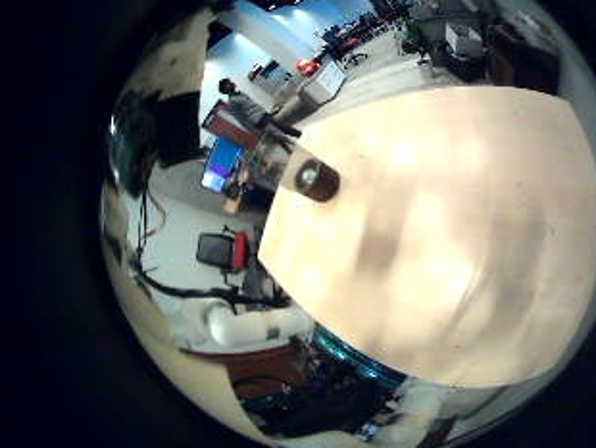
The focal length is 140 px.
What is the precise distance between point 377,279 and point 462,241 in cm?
18.6

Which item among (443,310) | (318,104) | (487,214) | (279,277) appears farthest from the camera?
(318,104)

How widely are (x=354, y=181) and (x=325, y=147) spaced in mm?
250

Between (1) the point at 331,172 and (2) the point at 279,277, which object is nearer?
(1) the point at 331,172

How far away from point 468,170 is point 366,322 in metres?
0.392

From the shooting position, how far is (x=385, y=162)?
0.953 ft

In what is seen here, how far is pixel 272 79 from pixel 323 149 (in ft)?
13.769

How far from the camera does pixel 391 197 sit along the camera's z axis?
267mm

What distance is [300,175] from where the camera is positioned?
1.138ft

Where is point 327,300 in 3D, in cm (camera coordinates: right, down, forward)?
(6.5, 20.8, 37.0)

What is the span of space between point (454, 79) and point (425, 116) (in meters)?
1.632

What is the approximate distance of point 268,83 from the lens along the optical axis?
116.00 inches

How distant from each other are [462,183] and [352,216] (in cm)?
26.7

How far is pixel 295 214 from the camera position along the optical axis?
1.884 ft

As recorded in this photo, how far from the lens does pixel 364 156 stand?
1.156 feet

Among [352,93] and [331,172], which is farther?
[352,93]

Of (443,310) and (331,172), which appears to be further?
(331,172)

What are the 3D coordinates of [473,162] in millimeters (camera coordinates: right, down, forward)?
(318, -107, 113)

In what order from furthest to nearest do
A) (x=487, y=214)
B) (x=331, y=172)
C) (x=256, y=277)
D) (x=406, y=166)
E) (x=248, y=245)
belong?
(x=248, y=245)
(x=256, y=277)
(x=331, y=172)
(x=406, y=166)
(x=487, y=214)

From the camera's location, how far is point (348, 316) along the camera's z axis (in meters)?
0.308

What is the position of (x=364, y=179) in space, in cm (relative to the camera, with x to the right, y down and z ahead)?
(16.9, -11.6, 33.9)

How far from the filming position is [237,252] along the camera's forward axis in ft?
6.544

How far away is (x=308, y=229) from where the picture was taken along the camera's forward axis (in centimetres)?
48.7
